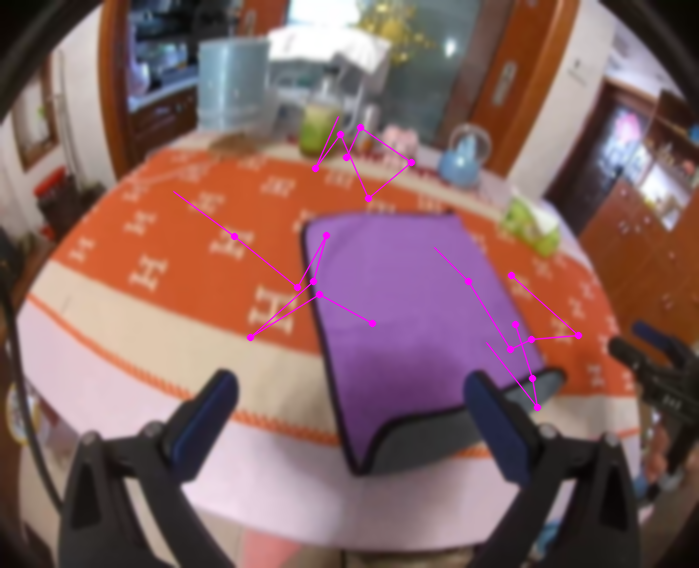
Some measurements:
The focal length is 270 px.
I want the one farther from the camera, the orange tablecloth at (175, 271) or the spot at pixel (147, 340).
orange tablecloth at (175, 271)
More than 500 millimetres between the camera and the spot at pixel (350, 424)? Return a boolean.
false
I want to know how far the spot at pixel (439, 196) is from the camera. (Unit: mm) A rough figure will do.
499
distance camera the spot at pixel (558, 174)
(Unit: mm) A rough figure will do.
2201
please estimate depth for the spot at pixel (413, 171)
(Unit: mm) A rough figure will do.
549
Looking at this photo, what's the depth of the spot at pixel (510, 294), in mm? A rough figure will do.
359
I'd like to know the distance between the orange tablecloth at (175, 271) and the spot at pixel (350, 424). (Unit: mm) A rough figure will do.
258
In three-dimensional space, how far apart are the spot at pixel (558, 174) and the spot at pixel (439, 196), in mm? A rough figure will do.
3114
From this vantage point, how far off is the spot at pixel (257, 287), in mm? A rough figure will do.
284
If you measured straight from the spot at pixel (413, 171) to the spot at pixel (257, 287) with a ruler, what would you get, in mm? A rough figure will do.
453
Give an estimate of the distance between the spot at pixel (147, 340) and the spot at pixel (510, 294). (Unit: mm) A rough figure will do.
478
